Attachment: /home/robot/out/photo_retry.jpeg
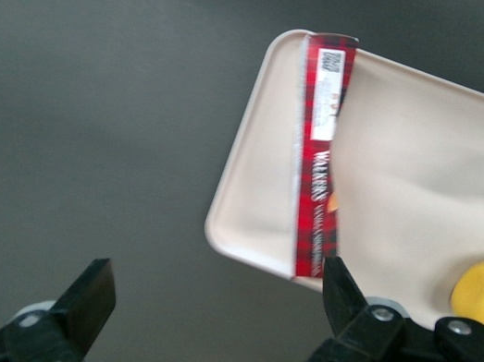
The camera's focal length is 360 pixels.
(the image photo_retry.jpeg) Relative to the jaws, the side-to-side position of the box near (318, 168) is 9 cm right.
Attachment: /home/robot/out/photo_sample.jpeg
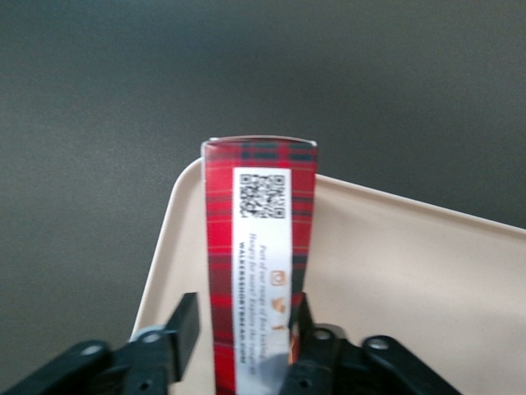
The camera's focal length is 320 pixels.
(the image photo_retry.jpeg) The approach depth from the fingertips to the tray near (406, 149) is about 23 cm.
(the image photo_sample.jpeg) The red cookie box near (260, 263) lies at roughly 11 cm from the camera.
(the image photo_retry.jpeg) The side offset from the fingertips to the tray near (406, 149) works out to 19 cm right.
